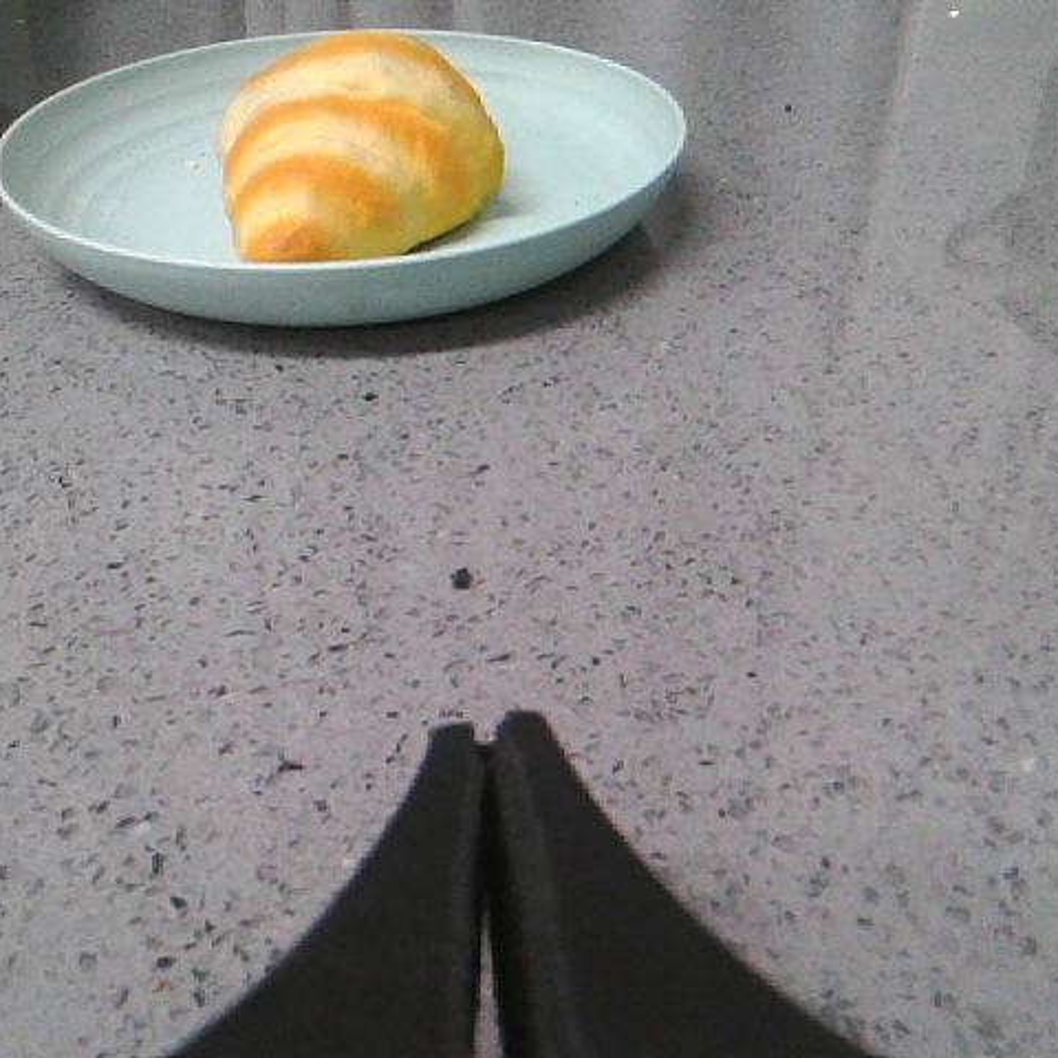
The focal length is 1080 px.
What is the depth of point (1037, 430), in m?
0.237
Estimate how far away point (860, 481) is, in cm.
22.4
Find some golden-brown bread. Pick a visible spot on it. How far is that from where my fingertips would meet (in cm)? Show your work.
Where the fingertips would meet: at (502, 798), depth ≈ 11.7 cm
Golden-brown bread: at (360, 144), depth ≈ 28.7 cm
Forward = object depth - fingertip depth = 28.7 - 11.7 = 17.0 cm
Right of the fingertips ≈ -3.7 cm
Down from the fingertips ≈ -12.8 cm
Straight-line distance = √(forward² + right² + down²) = √(17.0² + (-3.7)² + (-12.8)²) = 21.6 cm
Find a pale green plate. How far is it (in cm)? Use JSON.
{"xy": [578, 188], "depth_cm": 34.4}
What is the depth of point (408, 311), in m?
0.266
